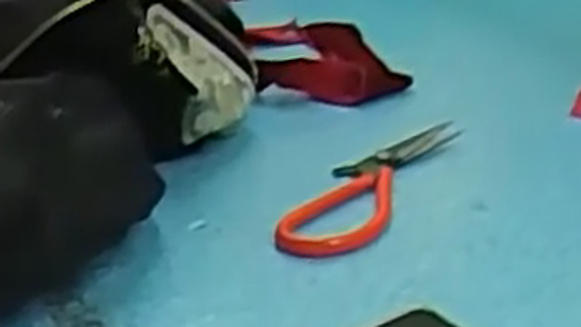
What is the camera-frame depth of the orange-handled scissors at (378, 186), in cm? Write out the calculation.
Edge pixels: (296, 256), (449, 122)
Real span across the view ≈ 11.1 cm
Span in pixels = √((449 - 296)² + (256 - 122)²) = 203 px
Focal length ≈ 1170 px
Depth = focal length · real span / span in pixels = 1170 · 11.1 / 203 = 64.0 cm
